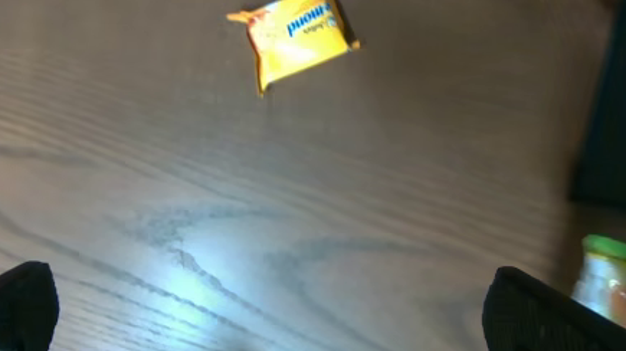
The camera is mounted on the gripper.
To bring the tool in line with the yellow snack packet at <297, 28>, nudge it right.
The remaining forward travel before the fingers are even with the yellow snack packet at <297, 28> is 0.23 m.
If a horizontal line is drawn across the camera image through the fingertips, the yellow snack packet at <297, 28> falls above it.
